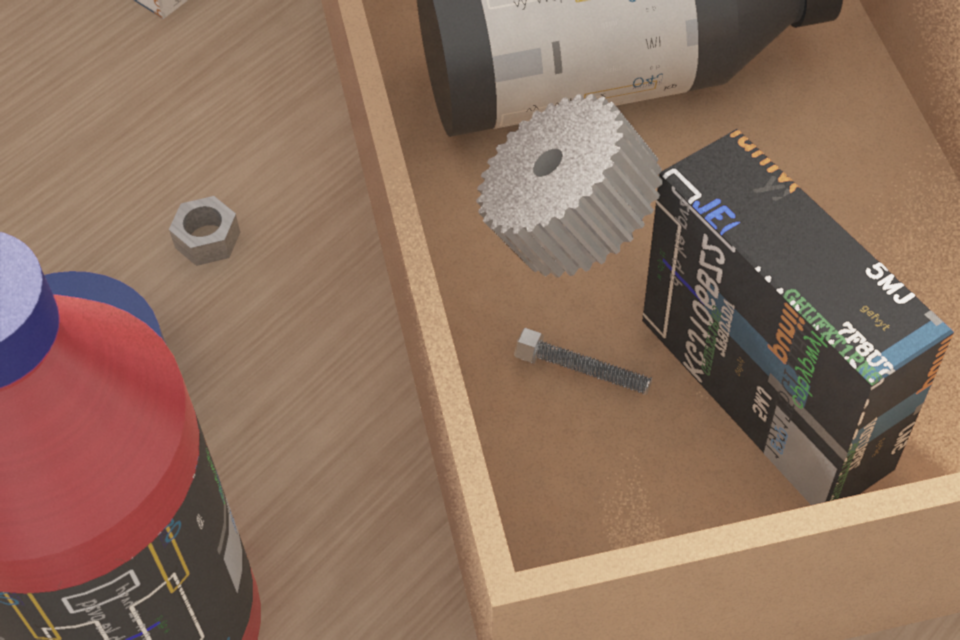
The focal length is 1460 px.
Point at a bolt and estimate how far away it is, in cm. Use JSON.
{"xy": [578, 362], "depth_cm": 44.4}
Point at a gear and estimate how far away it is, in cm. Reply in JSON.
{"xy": [569, 186], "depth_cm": 38.5}
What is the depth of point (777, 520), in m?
0.339
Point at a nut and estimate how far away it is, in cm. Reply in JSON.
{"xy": [199, 218], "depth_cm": 48.6}
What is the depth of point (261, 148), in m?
0.509
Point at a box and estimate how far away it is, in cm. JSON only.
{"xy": [788, 320], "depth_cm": 37.9}
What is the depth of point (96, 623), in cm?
32.9
